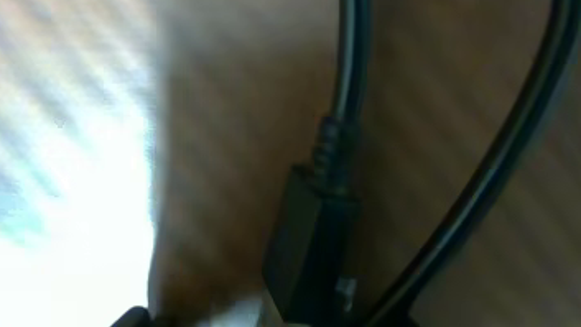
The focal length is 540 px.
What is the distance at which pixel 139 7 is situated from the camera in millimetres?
83

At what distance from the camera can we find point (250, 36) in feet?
0.276

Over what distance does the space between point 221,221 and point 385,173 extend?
1.15 inches

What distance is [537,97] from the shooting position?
0.272 feet

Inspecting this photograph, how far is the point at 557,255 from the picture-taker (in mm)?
93

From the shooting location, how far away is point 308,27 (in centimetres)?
8.4

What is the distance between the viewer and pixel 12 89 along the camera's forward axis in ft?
0.287

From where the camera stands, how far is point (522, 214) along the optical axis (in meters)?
0.091

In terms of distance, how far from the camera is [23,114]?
0.089 m

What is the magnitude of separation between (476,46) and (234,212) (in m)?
0.048

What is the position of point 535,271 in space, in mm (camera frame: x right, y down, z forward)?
(42, 19, 94)

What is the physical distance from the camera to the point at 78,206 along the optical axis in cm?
9.3

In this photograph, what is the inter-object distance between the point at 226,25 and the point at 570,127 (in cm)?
5.7

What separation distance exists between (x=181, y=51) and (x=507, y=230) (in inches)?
2.44

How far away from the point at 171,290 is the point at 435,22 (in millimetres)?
64

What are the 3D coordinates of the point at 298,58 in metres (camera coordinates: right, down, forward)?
(0.001, -0.017, 0.085)

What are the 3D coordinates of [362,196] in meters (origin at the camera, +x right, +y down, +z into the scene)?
(0.012, 0.005, 0.091)

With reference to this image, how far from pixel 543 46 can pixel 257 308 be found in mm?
64
